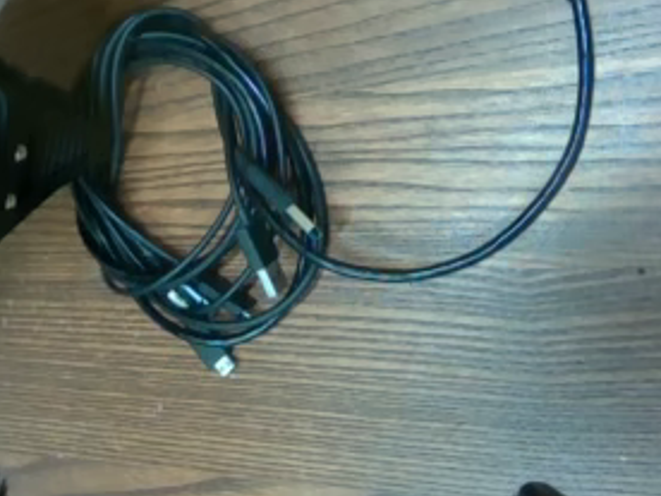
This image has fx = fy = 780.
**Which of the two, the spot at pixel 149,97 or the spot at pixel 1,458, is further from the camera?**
The spot at pixel 1,458

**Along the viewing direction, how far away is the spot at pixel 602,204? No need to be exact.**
281mm

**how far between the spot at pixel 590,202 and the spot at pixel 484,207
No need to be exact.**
37mm

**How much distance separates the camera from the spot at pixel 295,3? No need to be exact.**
313mm

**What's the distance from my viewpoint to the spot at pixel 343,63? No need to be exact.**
308mm

